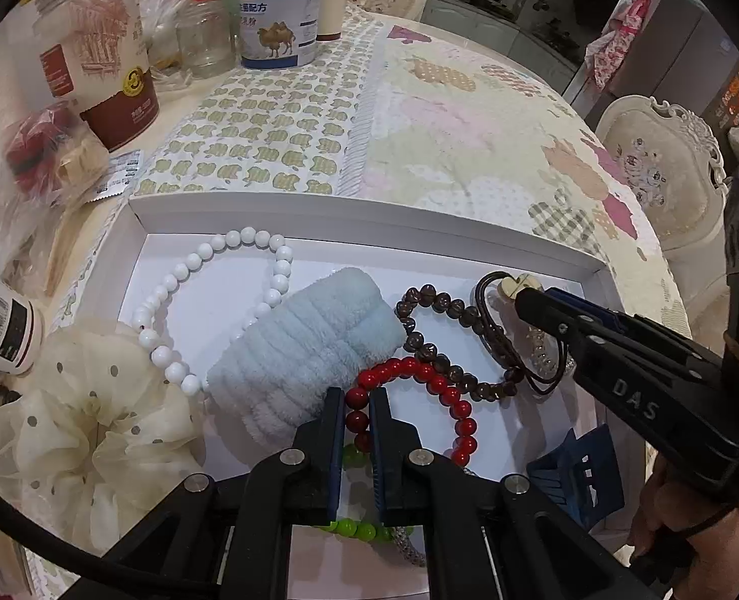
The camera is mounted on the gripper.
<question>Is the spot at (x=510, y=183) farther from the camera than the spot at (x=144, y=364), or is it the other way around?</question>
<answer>the spot at (x=510, y=183)</answer>
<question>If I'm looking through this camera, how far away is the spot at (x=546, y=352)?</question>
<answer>17.2 centimeters</answer>
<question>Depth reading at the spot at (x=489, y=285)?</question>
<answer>19.1 centimeters</answer>
